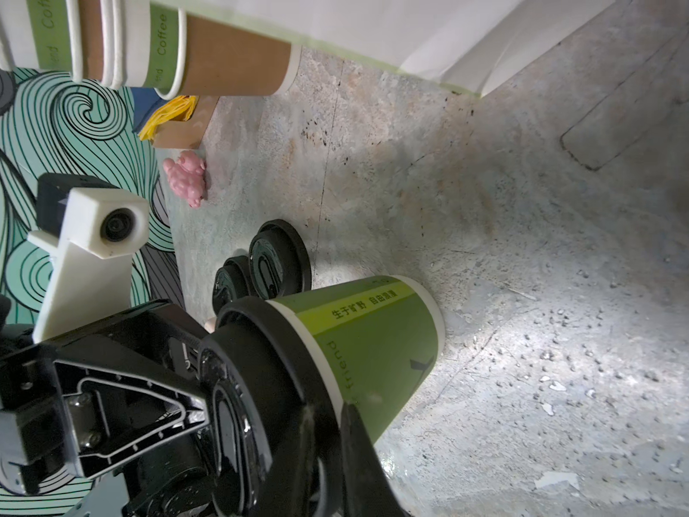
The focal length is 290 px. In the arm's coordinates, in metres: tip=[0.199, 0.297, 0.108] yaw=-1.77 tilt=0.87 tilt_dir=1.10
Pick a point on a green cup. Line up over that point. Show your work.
Green cup: pixel (369, 325)
Spot straight below the gripper: (321, 420)
Gap right in the picture ≈ -0.016 m (measured parallel to the ground, though from here the point appears right of the landing spot)
Gap up in the picture ≈ 0.011 m
Picture right, in the arm's axes = (cos(yaw), sin(yaw)) = (cos(-1.77), sin(-1.77)) = (-0.198, -0.980)
Picture up, in the arm's axes = (-sin(yaw), cos(yaw)) = (0.980, -0.198)
Move = gap right × picture right + gap up × picture up = -0.016 × (-0.198, -0.980) + 0.011 × (0.980, -0.198) = (0.014, 0.014) m
Goal = tip + move = (0.199, 0.297) + (0.014, 0.014) = (0.213, 0.311) m
Length of the move = √(0.014² + 0.014²) = 0.01980 m
Already lined up (within 0.02 m)? 0.01980 < 0.02, so yes
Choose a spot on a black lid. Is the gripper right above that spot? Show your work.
Black lid: pixel (280, 261)
Spot straight below the gripper: (321, 420)
Gap right in the picture ≈ -0.152 m
Gap up in the picture ≈ 0.002 m
Picture right, in the arm's axes = (cos(yaw), sin(yaw)) = (cos(-1.77), sin(-1.77)) = (-0.198, -0.980)
Picture up, in the arm's axes = (-sin(yaw), cos(yaw)) = (0.980, -0.198)
Move = gap right × picture right + gap up × picture up = -0.152 × (-0.198, -0.980) + 0.002 × (0.980, -0.198) = (0.032, 0.149) m
Goal = tip + move = (0.199, 0.297) + (0.032, 0.149) = (0.231, 0.446) m
Length of the move = √(0.032² + 0.149²) = 0.152 m
Lined up (within 0.02 m)? 0.152 ≥ 0.02, so no
